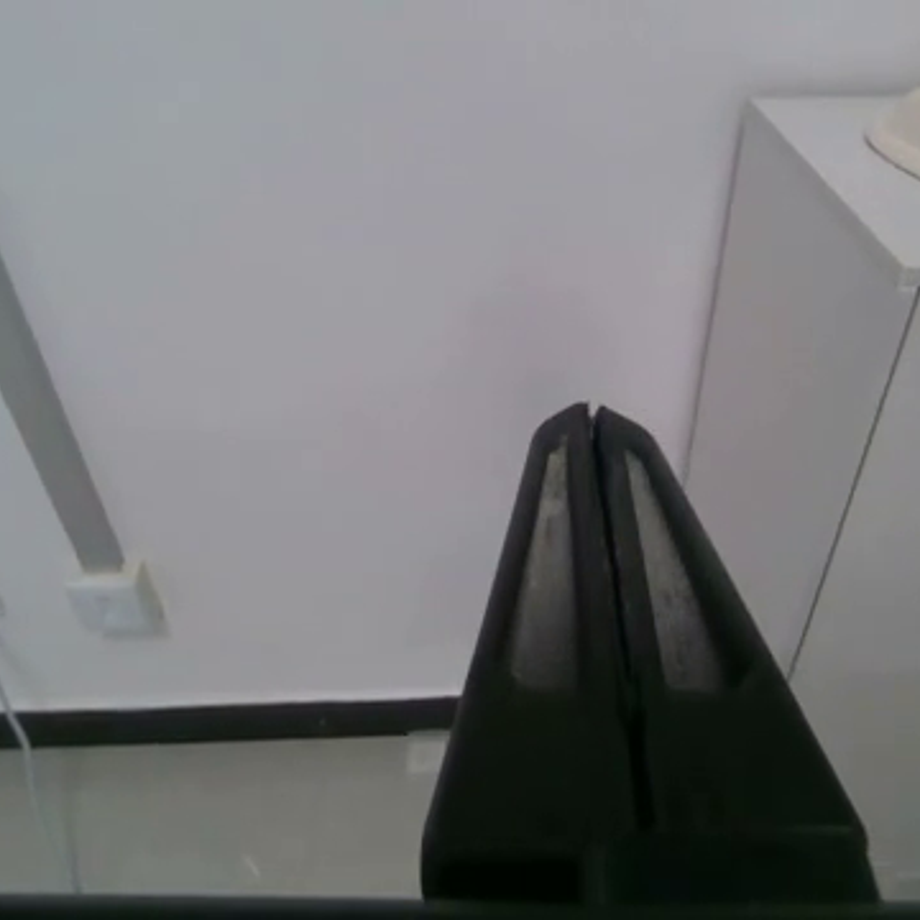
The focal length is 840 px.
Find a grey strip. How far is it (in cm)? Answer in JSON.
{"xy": [19, 371], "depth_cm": 67.6}
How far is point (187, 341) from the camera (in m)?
0.682
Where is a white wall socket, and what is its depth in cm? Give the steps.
Pixel: (113, 599)
Edges: (77, 614), (157, 596)
Apparent size = √((157 - 77)² + (614 - 596)²) = 82 px
True size ≈ 8.3 cm
Distance from the camera = focal length × true size / apparent size = 840 × 8.3 / 82 = 85.0 cm
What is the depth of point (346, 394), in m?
0.727
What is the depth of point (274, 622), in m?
0.913
